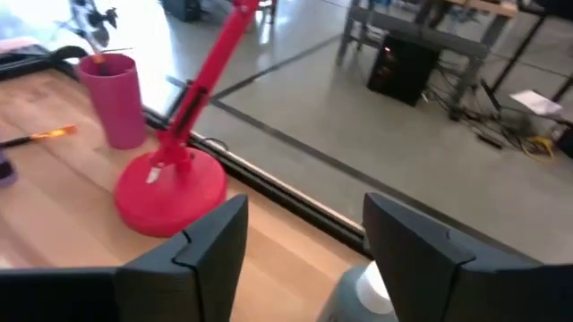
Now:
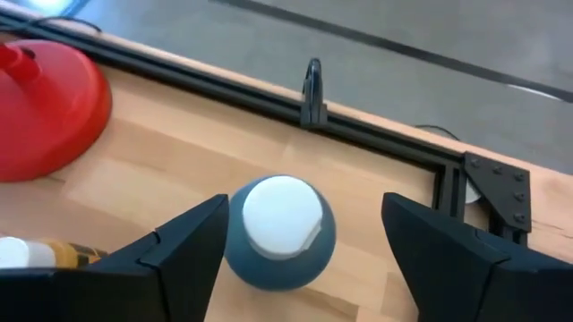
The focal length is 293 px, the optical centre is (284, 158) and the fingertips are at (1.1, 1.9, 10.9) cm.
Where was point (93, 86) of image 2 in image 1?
[222, 184]
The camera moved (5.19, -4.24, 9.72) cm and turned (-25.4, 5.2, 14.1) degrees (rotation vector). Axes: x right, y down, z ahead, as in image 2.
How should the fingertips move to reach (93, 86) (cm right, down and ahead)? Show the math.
Same point in image 1: (222, 184)
Lens distortion: small
Without the rotation = (222, 184) rotated by (25.4, -5.2, -14.1) degrees = (182, 69)
Shift in x = 182 - 93 = 89 px
Pixels from centre = 182 - 284 = -102 px
Depth = (focal length * move right - pixels from centre * move ahead) / shift = (293 * 5.19 - (-102) * 9.72) / 89 = (1520.67 - (-991.44)) / 89 = 2512.11 / 89 = 28.2 cm
Right of the camera: about -18.7 cm
Down from the camera: about -7.0 cm
Offset = (right, down, depth) - fingertips = (-18.7, -7.0, 28.2) - (1.1, 1.9, 10.9) = (-19.8, -8.9, 17.3) cm
Between the fingers? no
